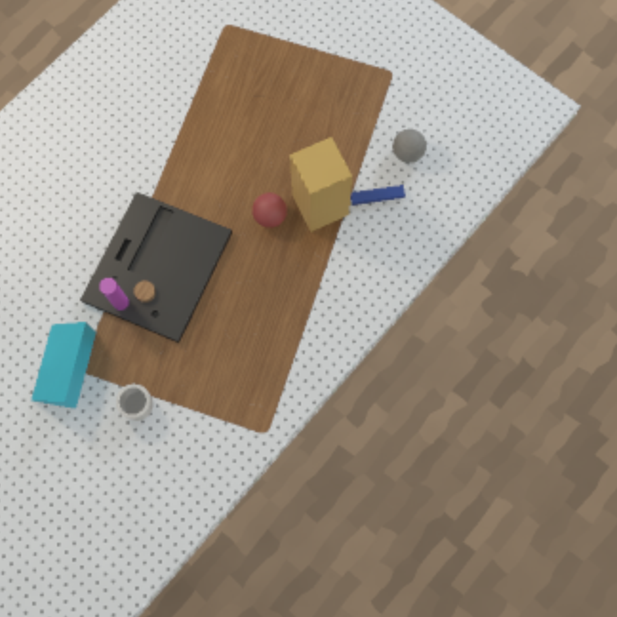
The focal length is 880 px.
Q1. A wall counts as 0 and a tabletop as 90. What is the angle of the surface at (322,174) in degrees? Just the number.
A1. 89

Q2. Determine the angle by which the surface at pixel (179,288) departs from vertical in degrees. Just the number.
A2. 90

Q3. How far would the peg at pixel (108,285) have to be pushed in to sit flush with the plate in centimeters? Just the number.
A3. 6.3

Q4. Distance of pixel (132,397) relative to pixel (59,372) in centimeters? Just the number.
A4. 8.1

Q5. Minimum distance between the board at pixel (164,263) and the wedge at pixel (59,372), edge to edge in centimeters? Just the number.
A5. 2.5

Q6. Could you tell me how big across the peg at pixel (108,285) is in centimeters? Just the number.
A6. 1.8

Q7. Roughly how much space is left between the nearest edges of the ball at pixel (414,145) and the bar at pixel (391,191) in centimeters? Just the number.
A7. 2.6

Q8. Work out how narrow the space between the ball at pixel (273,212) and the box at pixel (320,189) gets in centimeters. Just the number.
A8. 1.5

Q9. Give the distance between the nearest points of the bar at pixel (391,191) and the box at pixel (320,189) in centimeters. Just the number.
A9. 0.8

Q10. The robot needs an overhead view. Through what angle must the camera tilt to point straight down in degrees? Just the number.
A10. 16

